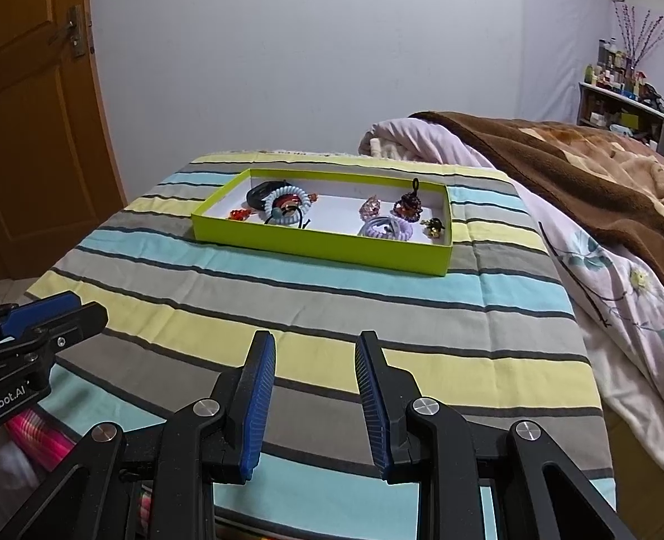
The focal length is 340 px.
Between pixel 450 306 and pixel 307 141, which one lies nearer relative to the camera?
pixel 450 306

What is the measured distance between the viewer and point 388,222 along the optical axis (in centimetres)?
37.1

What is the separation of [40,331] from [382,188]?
399mm

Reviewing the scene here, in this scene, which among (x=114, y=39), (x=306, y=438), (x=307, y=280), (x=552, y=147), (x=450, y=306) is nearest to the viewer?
(x=306, y=438)

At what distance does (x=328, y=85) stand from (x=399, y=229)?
119.6cm

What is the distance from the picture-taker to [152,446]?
67mm

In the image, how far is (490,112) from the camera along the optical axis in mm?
1581

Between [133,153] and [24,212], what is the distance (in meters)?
0.546

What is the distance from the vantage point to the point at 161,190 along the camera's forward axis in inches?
19.52

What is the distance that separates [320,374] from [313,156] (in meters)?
0.445

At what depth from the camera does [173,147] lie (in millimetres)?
1280

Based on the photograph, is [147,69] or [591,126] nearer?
[147,69]

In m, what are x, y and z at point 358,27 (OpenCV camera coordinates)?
(0.125, -1.011, 1.181)

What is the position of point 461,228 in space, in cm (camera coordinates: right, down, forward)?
(15.2, -4.7, 38.2)

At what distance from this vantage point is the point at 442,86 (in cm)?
143.2

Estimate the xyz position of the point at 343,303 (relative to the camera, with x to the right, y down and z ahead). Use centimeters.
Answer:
(1.0, 2.8, 29.0)

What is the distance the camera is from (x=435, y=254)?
0.991ft

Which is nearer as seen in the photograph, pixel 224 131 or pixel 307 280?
pixel 307 280

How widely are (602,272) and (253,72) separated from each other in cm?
133.7

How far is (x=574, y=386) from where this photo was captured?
202mm

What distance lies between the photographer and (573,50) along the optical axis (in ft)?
4.775

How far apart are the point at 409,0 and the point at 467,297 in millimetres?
1490

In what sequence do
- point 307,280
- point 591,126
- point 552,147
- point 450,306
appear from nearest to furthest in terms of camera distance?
point 450,306
point 307,280
point 552,147
point 591,126
